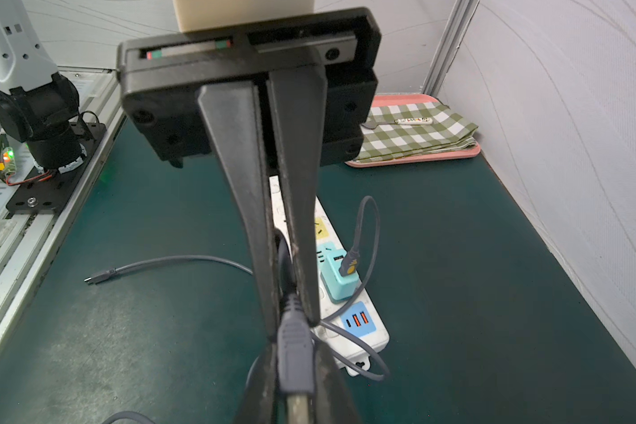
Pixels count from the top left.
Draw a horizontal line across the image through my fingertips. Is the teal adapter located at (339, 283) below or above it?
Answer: Above
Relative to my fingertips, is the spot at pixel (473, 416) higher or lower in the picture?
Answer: Lower
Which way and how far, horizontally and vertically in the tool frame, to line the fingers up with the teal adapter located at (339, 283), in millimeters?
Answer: Right 53 mm, down 155 mm
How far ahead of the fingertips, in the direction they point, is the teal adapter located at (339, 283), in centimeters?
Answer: 20.4 cm
